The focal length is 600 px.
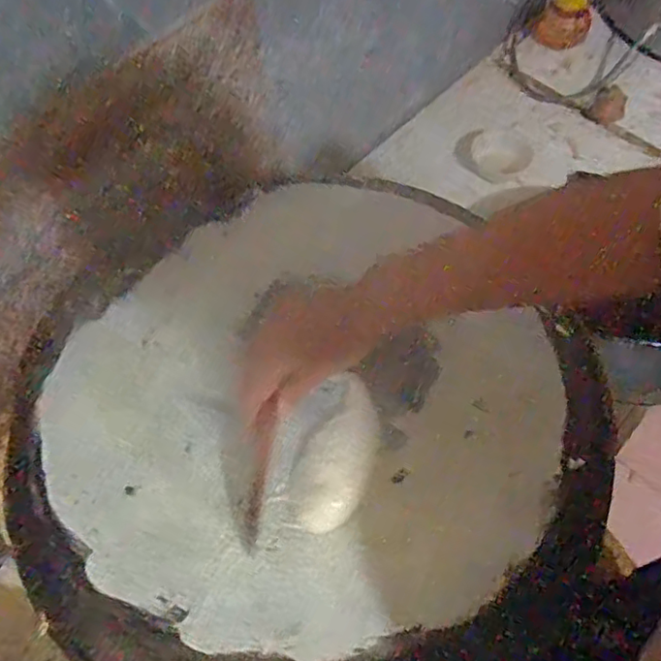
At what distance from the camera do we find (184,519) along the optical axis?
1.634 ft

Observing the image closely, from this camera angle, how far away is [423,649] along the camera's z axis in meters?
0.446

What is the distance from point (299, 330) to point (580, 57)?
2.511 feet

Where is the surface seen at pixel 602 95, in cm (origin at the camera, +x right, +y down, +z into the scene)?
(44.7, -38.6, 94.8)

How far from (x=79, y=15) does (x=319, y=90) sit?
0.338 meters

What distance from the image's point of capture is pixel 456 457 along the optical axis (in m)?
0.516

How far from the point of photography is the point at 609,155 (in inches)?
37.13

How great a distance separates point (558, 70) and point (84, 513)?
95.4 centimetres

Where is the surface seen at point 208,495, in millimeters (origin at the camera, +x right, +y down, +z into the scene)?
(-99, 136, 503)

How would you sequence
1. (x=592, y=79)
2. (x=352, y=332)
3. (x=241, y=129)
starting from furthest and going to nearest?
1. (x=592, y=79)
2. (x=241, y=129)
3. (x=352, y=332)

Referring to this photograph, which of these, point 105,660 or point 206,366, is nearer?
point 105,660

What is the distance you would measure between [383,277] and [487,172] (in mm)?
458

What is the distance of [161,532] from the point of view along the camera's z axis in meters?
0.496

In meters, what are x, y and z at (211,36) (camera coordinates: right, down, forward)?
(-0.128, -0.322, 0.669)

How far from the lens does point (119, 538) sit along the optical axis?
19.61 inches

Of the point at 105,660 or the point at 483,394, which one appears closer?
the point at 105,660

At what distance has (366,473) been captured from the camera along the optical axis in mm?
499

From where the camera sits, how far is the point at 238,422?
1.732 feet

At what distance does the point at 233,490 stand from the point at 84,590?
5.20 inches

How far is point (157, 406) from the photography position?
1.793 ft

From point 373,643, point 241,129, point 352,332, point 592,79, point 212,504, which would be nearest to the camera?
point 373,643

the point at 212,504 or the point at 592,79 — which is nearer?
the point at 212,504

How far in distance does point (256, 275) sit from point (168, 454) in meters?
0.184
